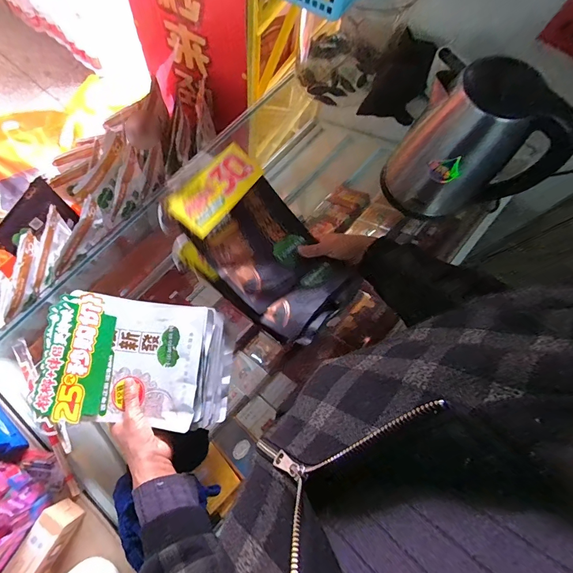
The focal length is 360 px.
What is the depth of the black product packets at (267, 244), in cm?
56.4
